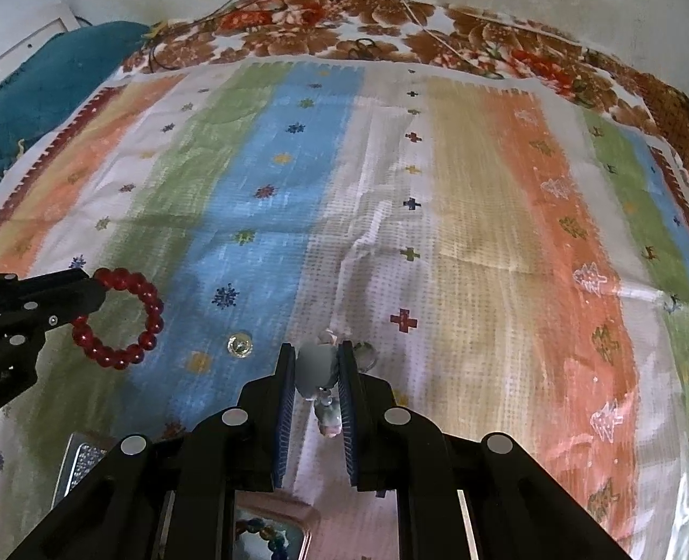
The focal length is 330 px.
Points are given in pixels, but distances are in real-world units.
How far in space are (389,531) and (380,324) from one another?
14.1cm

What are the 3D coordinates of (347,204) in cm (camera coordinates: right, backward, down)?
(0.3, -29.5, -6.8)

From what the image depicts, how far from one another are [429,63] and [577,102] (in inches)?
11.88

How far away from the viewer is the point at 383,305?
0.240m

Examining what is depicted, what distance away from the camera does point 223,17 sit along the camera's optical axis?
605 millimetres

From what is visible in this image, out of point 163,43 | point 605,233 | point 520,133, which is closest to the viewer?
point 605,233

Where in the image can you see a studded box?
(80,463)

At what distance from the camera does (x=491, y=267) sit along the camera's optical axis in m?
0.256

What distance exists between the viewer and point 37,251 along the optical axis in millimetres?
271

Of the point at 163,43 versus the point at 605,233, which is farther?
the point at 163,43

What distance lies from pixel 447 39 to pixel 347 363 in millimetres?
690

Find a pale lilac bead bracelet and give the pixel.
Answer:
(320, 382)

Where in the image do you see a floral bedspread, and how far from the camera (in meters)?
(376,26), 0.552 meters

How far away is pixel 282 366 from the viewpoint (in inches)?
4.11

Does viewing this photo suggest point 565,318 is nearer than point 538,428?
No

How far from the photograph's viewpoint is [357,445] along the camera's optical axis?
0.073 metres

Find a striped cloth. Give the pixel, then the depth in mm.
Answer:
[430, 193], 302 mm

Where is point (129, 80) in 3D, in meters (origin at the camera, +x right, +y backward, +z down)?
(-0.477, -0.530, -0.454)

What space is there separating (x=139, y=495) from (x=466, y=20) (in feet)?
2.720

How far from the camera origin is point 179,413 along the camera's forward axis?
198 mm

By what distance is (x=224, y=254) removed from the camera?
0.890ft

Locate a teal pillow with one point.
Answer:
(37, 91)

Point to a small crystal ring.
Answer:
(239, 345)
